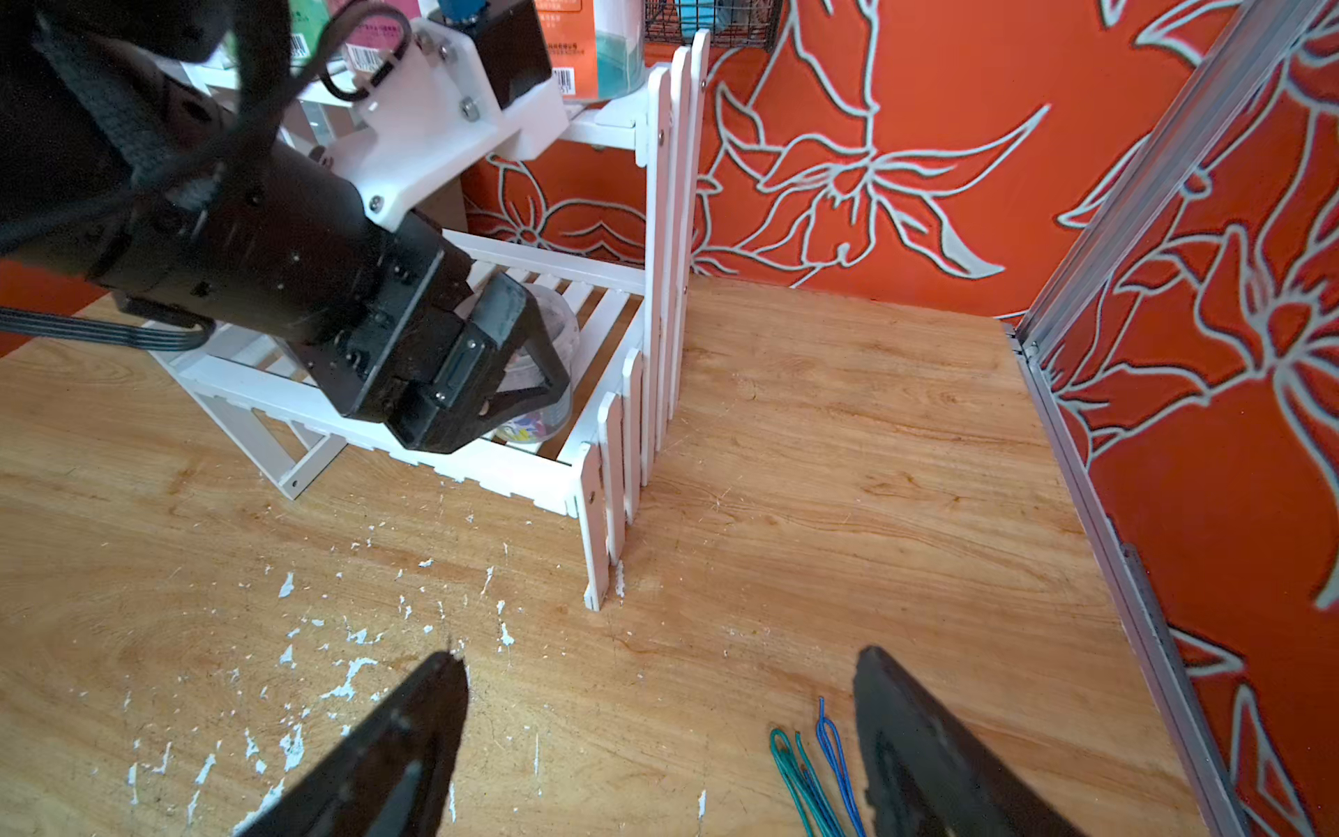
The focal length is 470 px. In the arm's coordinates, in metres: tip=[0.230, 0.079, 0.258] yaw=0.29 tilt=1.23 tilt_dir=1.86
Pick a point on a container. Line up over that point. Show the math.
Container: at (537, 428)
Where the gripper would land: (648, 816)
Error right in the picture ~ -0.069 m
Error up in the picture ~ 0.152 m
Picture right, in the arm's axes = (cos(yaw), sin(yaw)) = (cos(0.29), sin(0.29)) = (0.958, 0.286)
Picture up, in the arm's axes = (-sin(yaw), cos(yaw)) = (-0.286, 0.958)
Move = error right * picture right + error up * picture up = -0.069 * (0.958, 0.286) + 0.152 * (-0.286, 0.958) = (-0.110, 0.126) m
Goal = tip + move = (0.230, 0.079) + (-0.110, 0.126) = (0.120, 0.205) m
Distance to move = sqrt((-0.110)**2 + 0.126**2) = 0.167 m
Already lined up (within 0.02 m)? 0.167 >= 0.02, so no
